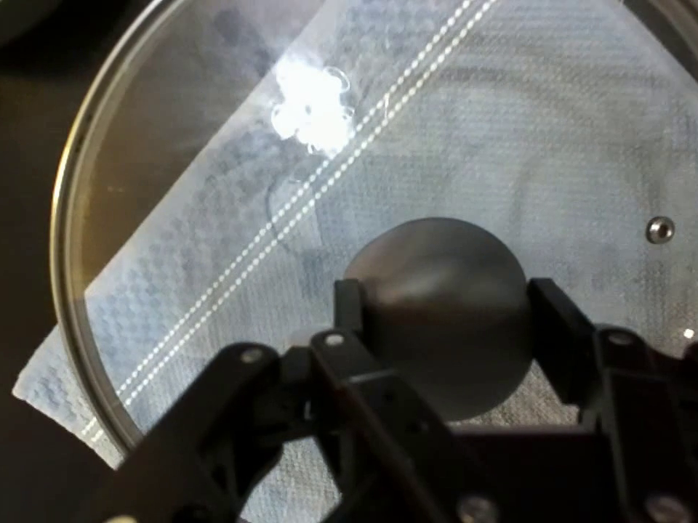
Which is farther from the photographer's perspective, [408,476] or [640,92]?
[640,92]

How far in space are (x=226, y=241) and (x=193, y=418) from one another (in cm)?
22.9

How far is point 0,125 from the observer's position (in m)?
0.309

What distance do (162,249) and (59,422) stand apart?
138 millimetres

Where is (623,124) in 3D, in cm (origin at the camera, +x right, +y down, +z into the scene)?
(15.0, -7.5, 29.2)

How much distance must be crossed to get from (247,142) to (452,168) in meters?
0.117

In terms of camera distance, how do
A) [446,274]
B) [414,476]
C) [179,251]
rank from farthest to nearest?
[179,251], [446,274], [414,476]

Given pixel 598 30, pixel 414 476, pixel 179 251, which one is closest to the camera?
pixel 414 476

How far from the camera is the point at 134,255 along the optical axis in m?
0.323

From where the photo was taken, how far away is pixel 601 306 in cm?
31.3

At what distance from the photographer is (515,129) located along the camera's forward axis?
0.968ft

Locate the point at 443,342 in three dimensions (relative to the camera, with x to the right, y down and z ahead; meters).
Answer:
(0.026, 0.023, 0.150)

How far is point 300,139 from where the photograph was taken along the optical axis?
302mm

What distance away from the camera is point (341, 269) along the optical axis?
1.045ft

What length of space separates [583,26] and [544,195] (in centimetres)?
9.0

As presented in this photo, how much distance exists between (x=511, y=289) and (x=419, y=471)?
8.8 cm

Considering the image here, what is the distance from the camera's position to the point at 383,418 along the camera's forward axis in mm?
91

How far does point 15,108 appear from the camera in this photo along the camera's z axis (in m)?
0.306

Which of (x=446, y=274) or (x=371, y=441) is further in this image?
(x=446, y=274)

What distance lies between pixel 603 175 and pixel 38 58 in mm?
323

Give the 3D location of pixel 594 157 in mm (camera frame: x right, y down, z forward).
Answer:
(136, -58, 297)

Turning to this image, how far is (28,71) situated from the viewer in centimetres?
30.1
